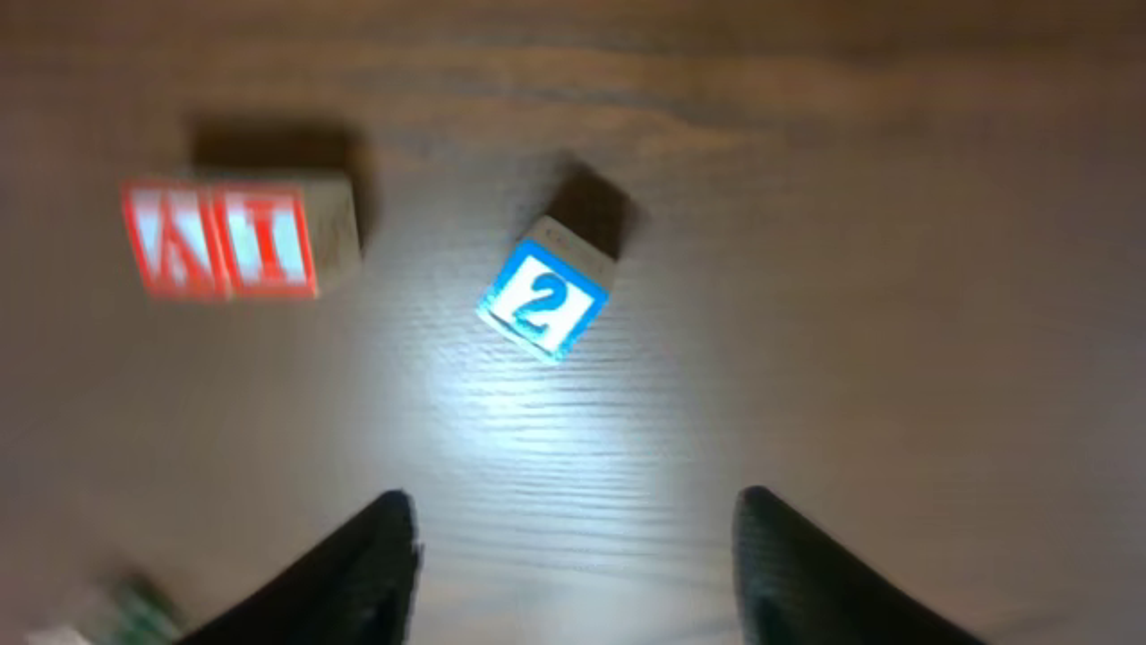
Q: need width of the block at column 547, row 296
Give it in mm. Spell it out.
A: twenty-nine millimetres
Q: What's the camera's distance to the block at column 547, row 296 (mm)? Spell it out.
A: one hundred sixty-four millimetres
